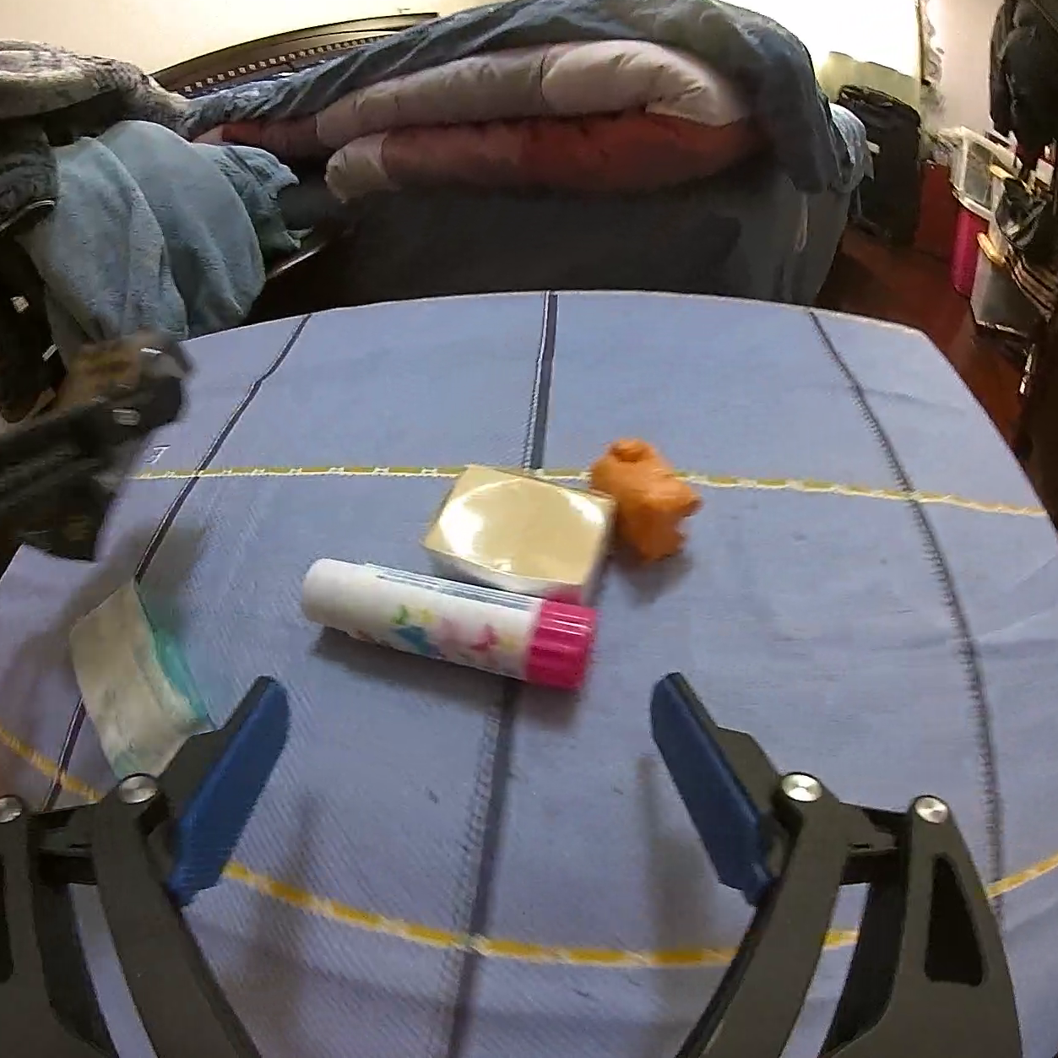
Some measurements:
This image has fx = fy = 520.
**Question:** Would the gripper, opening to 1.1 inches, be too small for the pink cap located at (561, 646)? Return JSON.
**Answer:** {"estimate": false}

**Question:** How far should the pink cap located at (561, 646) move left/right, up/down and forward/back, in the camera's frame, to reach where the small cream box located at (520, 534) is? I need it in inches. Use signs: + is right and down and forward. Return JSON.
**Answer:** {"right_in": -0.3, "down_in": -1.1, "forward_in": 1.0}

